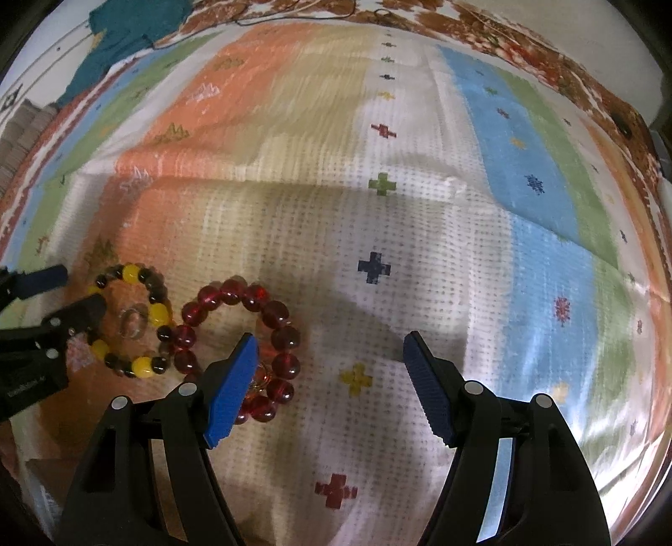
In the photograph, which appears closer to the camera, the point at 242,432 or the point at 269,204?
the point at 242,432

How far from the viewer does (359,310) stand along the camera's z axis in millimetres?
124

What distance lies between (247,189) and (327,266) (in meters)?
0.072

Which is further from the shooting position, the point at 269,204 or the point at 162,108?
the point at 162,108

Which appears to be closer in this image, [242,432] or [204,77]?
[242,432]

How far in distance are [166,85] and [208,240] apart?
278 millimetres

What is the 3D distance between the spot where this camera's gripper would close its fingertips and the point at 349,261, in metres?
0.043

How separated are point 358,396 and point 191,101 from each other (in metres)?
0.298

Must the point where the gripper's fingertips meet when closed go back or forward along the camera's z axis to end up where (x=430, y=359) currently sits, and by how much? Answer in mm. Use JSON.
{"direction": "back", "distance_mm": 39}

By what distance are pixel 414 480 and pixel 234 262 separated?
147 mm

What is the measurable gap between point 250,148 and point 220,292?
106 millimetres

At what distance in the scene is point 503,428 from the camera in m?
0.058

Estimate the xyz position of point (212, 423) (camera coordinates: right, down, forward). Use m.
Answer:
(-0.036, 0.044, 0.061)

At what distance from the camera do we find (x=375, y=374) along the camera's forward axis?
11.3 cm

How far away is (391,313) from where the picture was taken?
0.123m

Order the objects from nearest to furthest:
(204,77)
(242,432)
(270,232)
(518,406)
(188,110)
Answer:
(518,406) → (242,432) → (270,232) → (188,110) → (204,77)

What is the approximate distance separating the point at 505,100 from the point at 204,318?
399 mm

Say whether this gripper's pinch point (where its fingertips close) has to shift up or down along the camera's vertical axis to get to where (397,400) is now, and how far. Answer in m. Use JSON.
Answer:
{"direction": "down", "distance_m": 0.023}

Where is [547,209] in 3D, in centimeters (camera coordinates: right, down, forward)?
(17.7, -5.4, 15.7)

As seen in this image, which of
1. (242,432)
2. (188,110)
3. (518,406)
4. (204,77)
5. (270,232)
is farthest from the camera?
(204,77)

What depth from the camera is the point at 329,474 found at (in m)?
0.095

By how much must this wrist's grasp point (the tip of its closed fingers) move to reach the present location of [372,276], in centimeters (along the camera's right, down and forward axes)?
(1.7, -3.5, 0.0)

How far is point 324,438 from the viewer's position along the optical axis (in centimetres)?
10.2

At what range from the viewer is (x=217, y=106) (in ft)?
0.610

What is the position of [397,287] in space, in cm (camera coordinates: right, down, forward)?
(3.1, 0.7, 12.7)

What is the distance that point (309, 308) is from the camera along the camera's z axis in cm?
12.5

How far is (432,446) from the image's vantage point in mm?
99
